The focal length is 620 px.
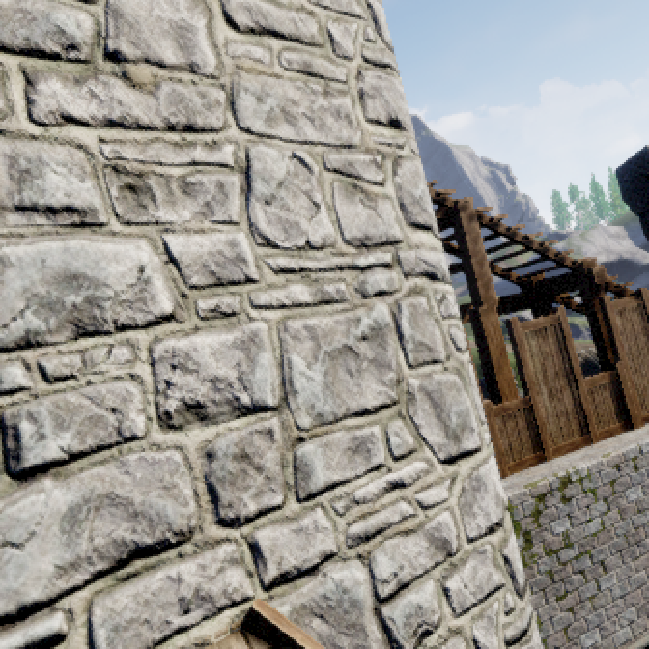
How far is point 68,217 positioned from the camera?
3.35m

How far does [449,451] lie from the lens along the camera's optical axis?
5.07 m

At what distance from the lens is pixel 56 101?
3.41 m

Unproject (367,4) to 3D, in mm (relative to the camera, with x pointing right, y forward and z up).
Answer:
(385, 5475, 2905)

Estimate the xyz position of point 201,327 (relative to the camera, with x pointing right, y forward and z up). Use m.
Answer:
(-0.76, 3.78, -0.01)

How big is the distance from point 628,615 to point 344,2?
8750 millimetres

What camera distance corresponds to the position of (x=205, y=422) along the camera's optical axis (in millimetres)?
3686

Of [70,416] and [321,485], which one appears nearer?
[70,416]

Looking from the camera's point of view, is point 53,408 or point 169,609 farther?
point 169,609

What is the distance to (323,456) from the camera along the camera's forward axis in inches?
166

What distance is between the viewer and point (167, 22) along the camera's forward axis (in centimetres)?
400

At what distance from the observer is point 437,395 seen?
16.7ft

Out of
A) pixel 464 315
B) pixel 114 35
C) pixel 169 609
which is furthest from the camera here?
pixel 464 315

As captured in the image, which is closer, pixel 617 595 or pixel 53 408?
pixel 53 408

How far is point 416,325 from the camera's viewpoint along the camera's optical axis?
5.09 metres

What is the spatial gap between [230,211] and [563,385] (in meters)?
7.53

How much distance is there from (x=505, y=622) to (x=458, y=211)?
272 inches

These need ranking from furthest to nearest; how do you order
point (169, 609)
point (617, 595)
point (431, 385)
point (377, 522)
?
1. point (617, 595)
2. point (431, 385)
3. point (377, 522)
4. point (169, 609)

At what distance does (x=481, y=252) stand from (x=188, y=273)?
7680 mm

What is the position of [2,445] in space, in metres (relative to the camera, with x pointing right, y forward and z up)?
(-1.56, 2.95, -0.58)

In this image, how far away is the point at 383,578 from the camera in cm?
438

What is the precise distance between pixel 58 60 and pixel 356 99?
2.49 metres

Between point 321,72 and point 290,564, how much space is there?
3.67 meters
